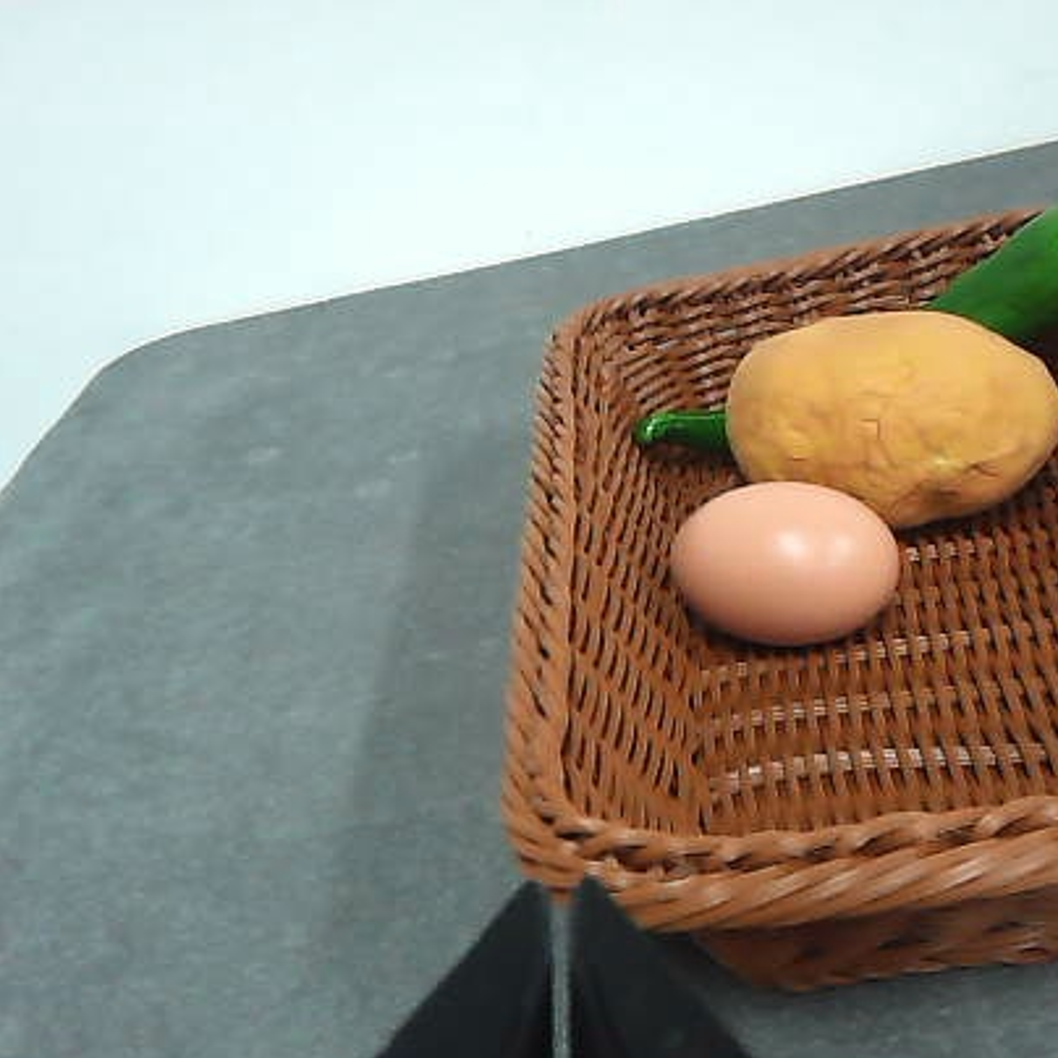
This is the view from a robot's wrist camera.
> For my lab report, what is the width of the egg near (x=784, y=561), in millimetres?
roughly 59mm
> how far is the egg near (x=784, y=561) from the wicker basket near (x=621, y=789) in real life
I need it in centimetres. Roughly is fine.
roughly 8cm
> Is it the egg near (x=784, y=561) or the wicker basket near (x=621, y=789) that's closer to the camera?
the wicker basket
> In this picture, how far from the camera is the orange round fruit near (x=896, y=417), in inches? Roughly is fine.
roughly 13in
